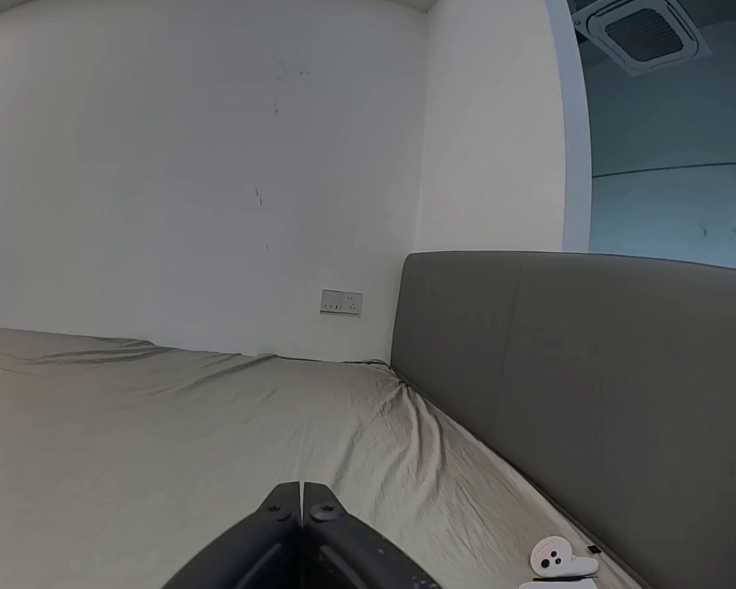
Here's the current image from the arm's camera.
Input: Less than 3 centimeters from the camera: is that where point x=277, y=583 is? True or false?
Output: False.
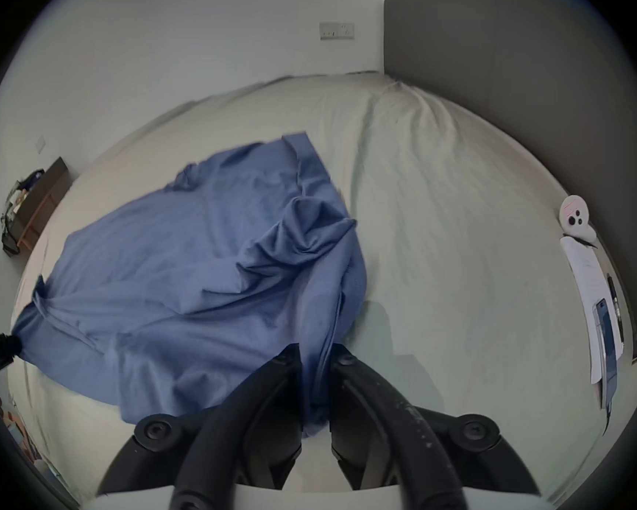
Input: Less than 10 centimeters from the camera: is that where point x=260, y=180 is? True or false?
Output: False.
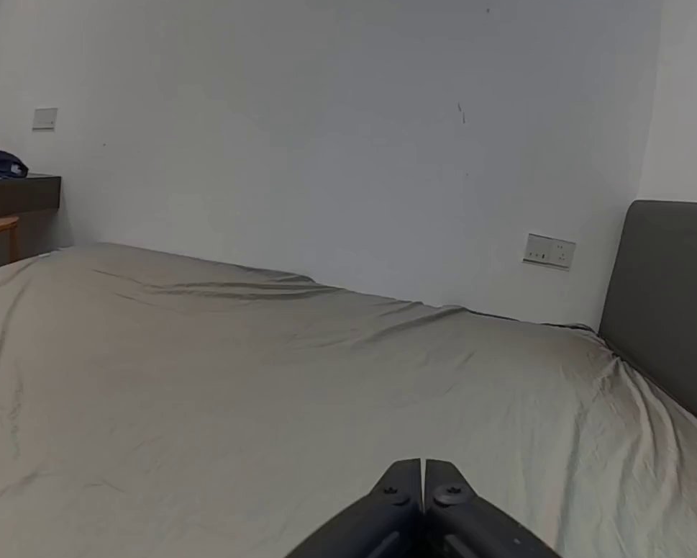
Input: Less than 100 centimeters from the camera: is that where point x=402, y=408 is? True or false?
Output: True.
